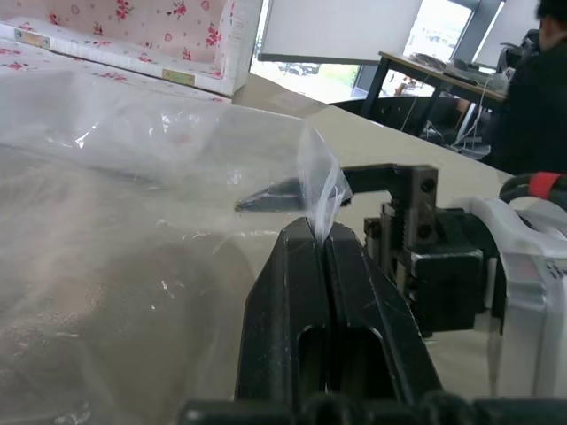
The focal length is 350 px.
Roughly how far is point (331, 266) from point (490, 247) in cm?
8.4

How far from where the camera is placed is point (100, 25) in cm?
46.6

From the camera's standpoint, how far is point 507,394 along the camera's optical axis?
104mm

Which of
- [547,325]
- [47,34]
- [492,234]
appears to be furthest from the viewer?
[47,34]

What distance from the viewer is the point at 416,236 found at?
136mm

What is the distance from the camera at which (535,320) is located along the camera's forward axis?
9.5 centimetres

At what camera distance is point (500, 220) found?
12.9cm

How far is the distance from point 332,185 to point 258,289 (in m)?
0.051

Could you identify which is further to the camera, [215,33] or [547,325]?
[215,33]

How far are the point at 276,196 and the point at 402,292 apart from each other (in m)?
0.063

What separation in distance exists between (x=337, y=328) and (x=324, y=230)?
28mm

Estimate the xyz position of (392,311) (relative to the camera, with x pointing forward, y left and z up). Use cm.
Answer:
(6.3, -2.0, -1.8)

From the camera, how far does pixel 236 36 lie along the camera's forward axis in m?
0.423

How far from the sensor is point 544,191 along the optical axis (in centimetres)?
14.6

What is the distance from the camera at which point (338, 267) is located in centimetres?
7.1

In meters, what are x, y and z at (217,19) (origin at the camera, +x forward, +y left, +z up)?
(0.469, 0.089, 0.261)

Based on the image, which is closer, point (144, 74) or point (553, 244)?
point (553, 244)

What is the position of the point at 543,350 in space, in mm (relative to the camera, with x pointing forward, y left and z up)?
(95, -72, -38)

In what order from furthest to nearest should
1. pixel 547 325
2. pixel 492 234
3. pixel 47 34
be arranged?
1. pixel 47 34
2. pixel 492 234
3. pixel 547 325

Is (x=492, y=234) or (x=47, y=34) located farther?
(x=47, y=34)

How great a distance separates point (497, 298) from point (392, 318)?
0.078 m

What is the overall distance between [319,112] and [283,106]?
64 millimetres

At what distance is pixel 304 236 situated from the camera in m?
0.080
